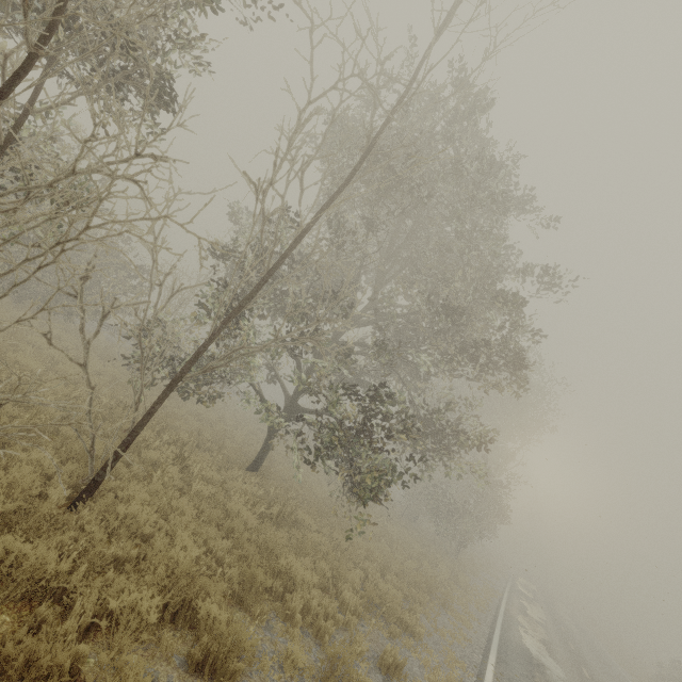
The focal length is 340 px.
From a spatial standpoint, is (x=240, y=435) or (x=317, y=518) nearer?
(x=317, y=518)

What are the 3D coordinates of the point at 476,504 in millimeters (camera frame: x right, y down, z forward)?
(9226, 11108, 23156)

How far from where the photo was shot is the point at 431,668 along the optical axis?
7.87 meters

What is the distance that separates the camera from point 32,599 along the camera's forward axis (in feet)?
13.4

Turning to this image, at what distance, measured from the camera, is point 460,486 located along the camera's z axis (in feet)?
79.7

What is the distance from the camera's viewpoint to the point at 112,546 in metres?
5.18

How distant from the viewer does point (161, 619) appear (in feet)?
15.8

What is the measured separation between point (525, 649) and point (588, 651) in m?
13.2

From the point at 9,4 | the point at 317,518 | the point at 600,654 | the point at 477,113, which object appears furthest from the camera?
the point at 600,654

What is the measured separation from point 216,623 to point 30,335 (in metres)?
13.7

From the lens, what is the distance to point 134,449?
29.8 feet

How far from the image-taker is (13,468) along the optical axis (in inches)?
201

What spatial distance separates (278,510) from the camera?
983 cm

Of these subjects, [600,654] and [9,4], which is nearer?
[9,4]

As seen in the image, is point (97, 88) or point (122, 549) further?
point (122, 549)

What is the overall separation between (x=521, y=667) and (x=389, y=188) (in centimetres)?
1618

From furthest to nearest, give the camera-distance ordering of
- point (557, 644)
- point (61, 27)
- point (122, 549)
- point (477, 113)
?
point (557, 644), point (477, 113), point (122, 549), point (61, 27)

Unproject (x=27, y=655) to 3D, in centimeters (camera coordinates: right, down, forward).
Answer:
(-271, 272, 294)

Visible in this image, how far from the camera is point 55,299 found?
55.0 feet

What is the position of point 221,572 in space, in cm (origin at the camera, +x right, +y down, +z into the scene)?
(-234, 453, 666)

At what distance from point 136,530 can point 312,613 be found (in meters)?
3.70
